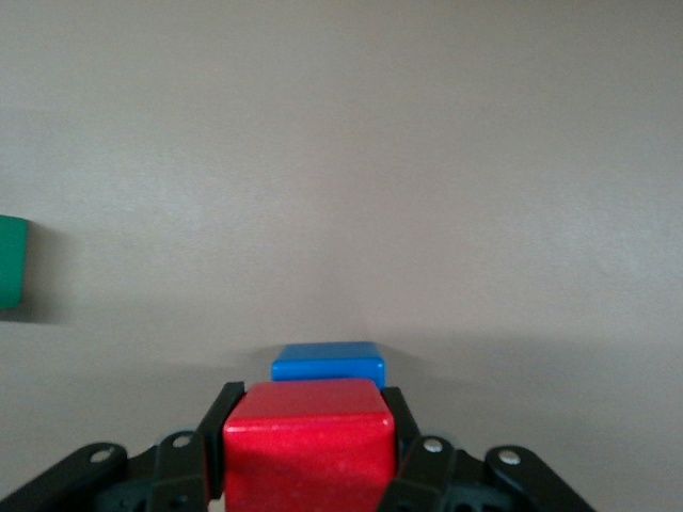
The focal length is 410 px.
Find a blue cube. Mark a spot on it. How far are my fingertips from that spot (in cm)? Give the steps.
Where the fingertips would meet: at (317, 408), depth ≈ 16.4 cm
Blue cube: at (328, 361), depth ≈ 18.5 cm
Forward = object depth - fingertip depth = 18.5 - 16.4 = 2.1 cm
Right of the fingertips ≈ 0.4 cm
Down from the fingertips ≈ -1.3 cm
Distance = √(forward² + right² + down²) = √(2.1² + 0.4² + (-1.3)²) = 2.5 cm
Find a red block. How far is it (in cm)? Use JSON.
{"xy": [307, 443], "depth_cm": 12.5}
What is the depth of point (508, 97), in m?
0.235
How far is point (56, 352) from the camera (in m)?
0.228
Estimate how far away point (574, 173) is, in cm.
23.4
